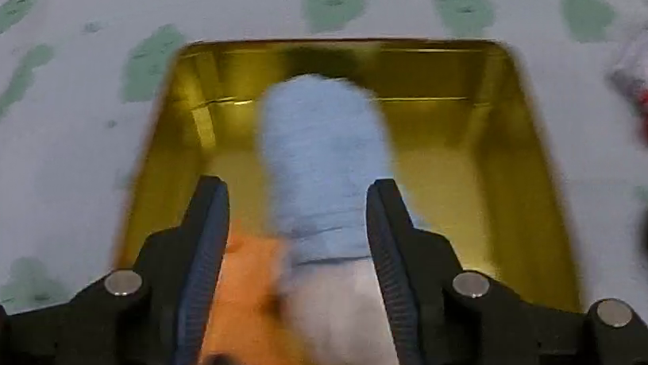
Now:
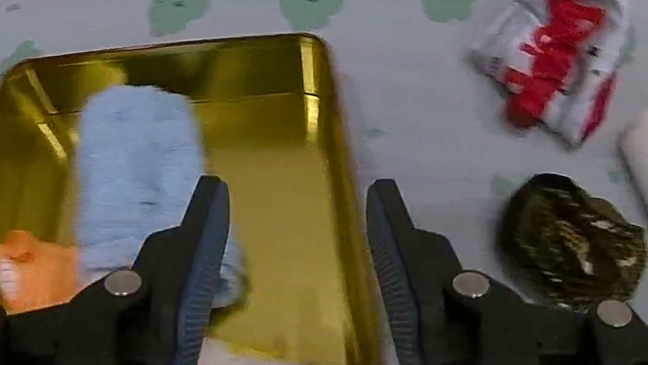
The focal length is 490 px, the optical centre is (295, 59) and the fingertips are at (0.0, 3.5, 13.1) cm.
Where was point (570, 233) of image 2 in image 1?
out of view
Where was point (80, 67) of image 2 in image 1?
[246, 55]
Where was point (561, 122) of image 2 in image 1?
out of view
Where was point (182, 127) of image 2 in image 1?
[371, 123]
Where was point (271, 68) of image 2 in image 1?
[452, 71]
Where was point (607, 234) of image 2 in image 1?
out of view
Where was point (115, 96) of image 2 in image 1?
[305, 86]
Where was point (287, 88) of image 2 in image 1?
[459, 92]
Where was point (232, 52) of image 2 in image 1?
[408, 53]
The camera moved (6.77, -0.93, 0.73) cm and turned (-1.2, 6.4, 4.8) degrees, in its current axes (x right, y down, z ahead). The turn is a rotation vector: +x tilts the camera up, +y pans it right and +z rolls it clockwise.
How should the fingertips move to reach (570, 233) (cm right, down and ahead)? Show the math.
In image 1: out of view, so can't triangulate
Depth ≈ 18.4 cm
Right of the camera ≈ 12.3 cm
Down from the camera ≈ 7.8 cm
From the fingertips = (right, down, depth) − fingertips = (12.3, 7.8, 18.4) − (0.0, 3.5, 13.1) = (12.3, 4.3, 5.3) cm
Is that point where the fingertips would close? no
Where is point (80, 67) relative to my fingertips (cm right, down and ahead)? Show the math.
In image 1: (246, 55)
Lens distortion: too large to triangulate
Depth ≈ 24.4 cm
Right of the camera ≈ -11.5 cm
Down from the camera ≈ 0.5 cm
From the fingertips = (right, down, depth) − fingertips = (-11.5, 0.5, 24.4) − (0.0, 3.5, 13.1) = (-11.5, -3.0, 11.3) cm
Is that point where the fingertips would close? no
